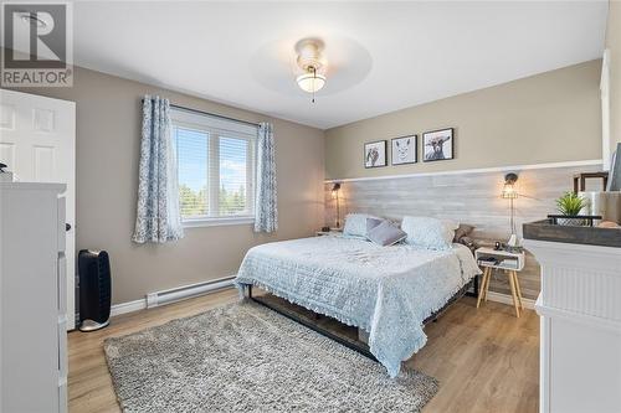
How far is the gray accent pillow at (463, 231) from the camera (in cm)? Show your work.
Endpoints: (469, 224), (456, 242)
Real size ≈ 25.3 cm
Size in the image = sqrt((469 - 456)^2 + (242 - 224)^2) = 22 px
Focal length ≈ 280 px
Depth = focal length * real size / size in the image = 280 * 25.3 / 22 = 322.0 cm
